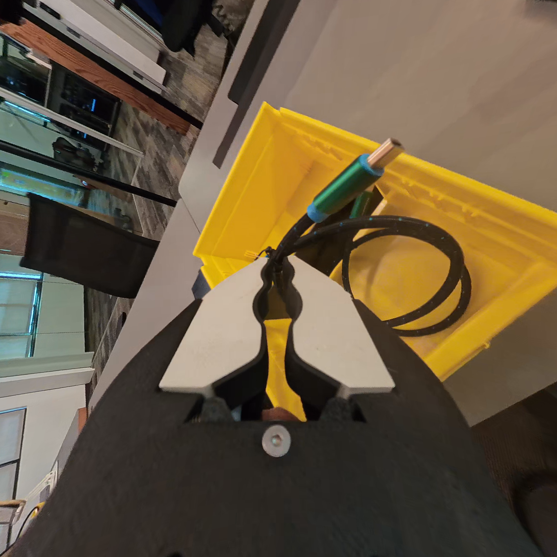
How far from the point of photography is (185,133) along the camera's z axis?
2.441 metres

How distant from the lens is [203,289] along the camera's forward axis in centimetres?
52.6

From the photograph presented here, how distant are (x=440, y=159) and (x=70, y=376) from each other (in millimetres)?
5362

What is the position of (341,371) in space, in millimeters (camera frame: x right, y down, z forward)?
(18, 26, 67)

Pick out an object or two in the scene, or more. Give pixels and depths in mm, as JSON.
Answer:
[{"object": "yellow bin", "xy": [497, 229], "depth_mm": 145}, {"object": "dark chair", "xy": [84, 244], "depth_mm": 912}]

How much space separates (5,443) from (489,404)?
5.242m

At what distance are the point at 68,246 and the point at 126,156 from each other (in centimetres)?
442.6

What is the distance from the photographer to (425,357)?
17.4cm

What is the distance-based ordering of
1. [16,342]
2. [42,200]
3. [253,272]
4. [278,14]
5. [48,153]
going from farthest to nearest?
1. [48,153]
2. [16,342]
3. [42,200]
4. [278,14]
5. [253,272]

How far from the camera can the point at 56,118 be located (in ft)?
9.267

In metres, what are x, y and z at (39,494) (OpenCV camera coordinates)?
(-1.322, 1.195, 1.293)

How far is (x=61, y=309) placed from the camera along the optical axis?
14.847 ft

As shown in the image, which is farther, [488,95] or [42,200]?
[42,200]

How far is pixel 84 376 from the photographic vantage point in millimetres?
3973

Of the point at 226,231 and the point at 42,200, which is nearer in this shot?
the point at 226,231

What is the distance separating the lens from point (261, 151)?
288 mm

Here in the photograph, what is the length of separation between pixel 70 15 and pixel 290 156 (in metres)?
3.916

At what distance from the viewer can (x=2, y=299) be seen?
4201mm
